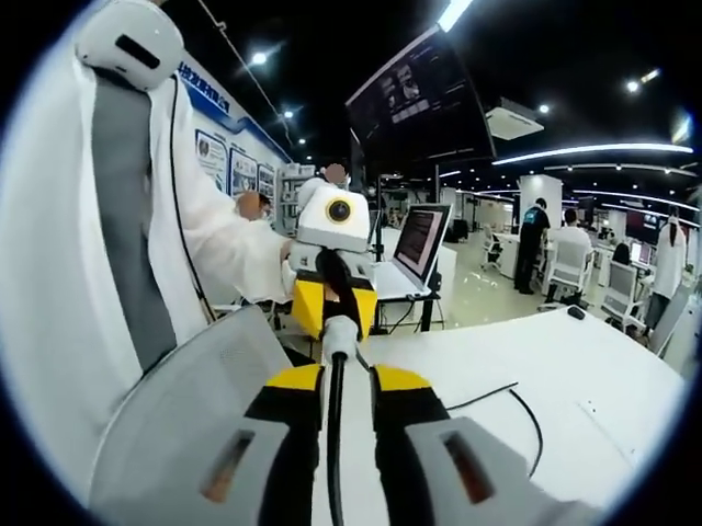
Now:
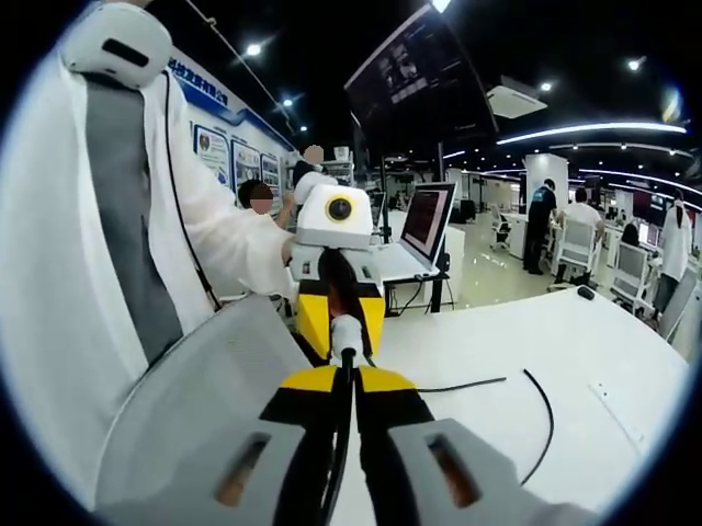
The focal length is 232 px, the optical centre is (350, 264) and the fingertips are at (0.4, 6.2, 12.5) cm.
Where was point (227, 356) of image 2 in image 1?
[218, 365]
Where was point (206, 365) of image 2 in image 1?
[198, 373]
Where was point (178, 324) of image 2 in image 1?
[172, 335]
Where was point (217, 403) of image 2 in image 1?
[207, 412]
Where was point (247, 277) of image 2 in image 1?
[243, 284]
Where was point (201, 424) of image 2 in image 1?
[191, 431]
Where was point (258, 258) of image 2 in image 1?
[256, 262]
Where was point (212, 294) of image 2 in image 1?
[206, 304]
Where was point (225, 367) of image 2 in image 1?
[216, 377]
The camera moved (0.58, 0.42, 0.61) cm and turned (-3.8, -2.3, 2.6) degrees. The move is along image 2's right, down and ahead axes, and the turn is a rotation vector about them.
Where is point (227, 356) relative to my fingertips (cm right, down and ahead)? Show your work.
In image 1: (218, 365)
Lens distortion: too large to triangulate
Depth by eye ~ 24.9 cm
Right of the camera ~ -15.8 cm
Down from the camera ~ 11.8 cm
Offset = (right, down, depth) - fingertips = (-15.8, 11.8, 24.9) - (0.4, 6.2, 12.5) = (-16.2, 5.6, 12.4) cm
Would closing now pinch that exact spot? no
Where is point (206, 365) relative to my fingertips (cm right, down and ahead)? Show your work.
In image 1: (198, 373)
Lens distortion: too large to triangulate
Depth by eye ~ 21.4 cm
Right of the camera ~ -16.9 cm
Down from the camera ~ 11.8 cm
Offset = (right, down, depth) - fingertips = (-16.9, 11.8, 21.4) - (0.4, 6.2, 12.5) = (-17.3, 5.6, 8.9) cm
Would closing now pinch that exact spot? no
